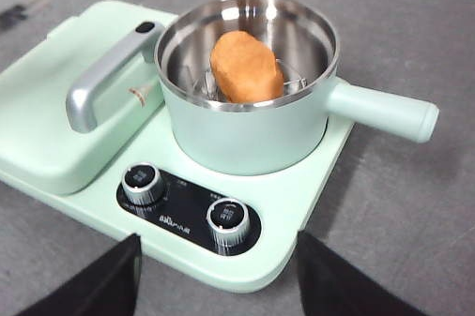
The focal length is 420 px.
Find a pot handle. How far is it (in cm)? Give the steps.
Position in the image: (406, 117)
Edges: (330, 91), (433, 125)
Size in pixels = √((433 − 330)² + (125 − 91)²) = 108 px
Real size ≈ 8.0 cm
Depth = focal length × real size / size in pixels = 420 × 8.0 / 108 = 31.1 cm
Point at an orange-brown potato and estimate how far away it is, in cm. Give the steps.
Position in the image: (249, 76)
Edges: (215, 79), (274, 55)
Size in pixels = √((274 − 215)² + (79 − 55)²) = 64 px
Real size ≈ 5.5 cm
Depth = focal length × real size / size in pixels = 420 × 5.5 / 64 = 36.1 cm
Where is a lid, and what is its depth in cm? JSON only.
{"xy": [11, 127], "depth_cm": 39.7}
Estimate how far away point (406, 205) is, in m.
0.402
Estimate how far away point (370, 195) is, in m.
0.413
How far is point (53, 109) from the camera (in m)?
0.407
